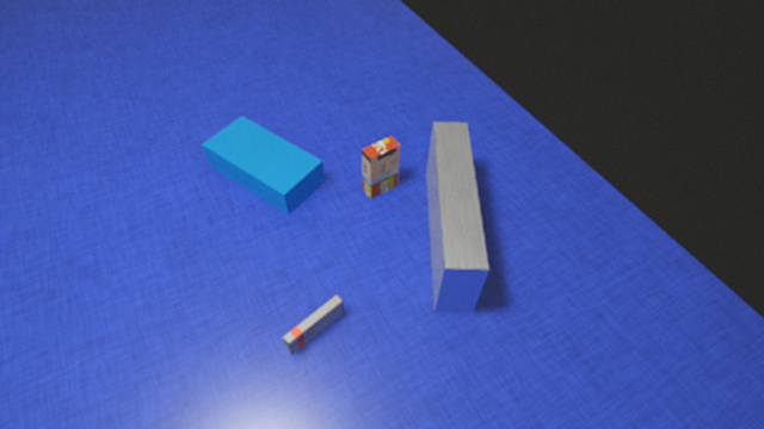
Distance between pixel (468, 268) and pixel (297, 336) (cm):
15.1cm
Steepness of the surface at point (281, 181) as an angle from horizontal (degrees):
0°
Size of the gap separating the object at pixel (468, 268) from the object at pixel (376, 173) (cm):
3.3cm
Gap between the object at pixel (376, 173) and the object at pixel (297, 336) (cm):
13.2cm
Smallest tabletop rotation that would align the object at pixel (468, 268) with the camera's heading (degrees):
0°
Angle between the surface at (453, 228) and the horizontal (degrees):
0°
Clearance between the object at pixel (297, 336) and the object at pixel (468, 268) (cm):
8.2cm
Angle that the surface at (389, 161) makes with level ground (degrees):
90°
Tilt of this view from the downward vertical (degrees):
38°
